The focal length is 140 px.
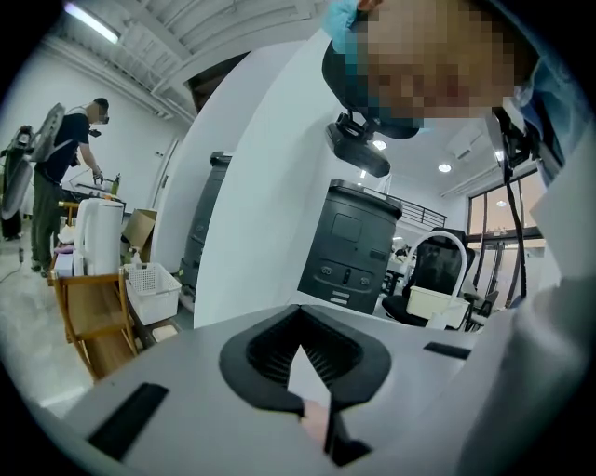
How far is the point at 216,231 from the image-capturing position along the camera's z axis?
28.1cm

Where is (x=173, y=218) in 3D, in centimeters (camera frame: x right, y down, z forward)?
(-83.8, -13.0, 75.1)

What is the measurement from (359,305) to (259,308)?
2.153 ft

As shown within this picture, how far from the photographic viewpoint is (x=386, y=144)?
162.37 inches

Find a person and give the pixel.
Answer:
(56, 177)

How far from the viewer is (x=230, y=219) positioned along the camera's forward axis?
275 mm

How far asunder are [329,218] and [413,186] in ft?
21.509

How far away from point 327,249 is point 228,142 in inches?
42.37

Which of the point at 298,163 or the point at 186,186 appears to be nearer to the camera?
the point at 298,163

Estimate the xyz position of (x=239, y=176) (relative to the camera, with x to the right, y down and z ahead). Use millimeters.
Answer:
(-128, -133, 276)

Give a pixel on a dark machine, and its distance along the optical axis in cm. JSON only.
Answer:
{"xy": [358, 246], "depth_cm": 69.6}

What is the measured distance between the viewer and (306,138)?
0.248m

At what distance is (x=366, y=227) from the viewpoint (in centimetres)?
69.6

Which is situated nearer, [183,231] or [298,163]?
[298,163]

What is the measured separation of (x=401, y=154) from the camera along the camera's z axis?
13.753 feet

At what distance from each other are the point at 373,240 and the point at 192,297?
1.129m

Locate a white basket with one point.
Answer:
[154, 288]

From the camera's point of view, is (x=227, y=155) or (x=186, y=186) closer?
(x=227, y=155)

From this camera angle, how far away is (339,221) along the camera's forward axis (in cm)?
70.5

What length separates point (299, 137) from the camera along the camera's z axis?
0.826ft
